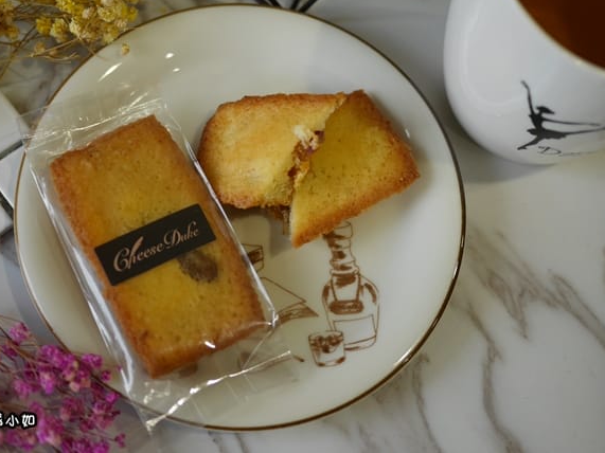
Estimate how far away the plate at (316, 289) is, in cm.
33.0
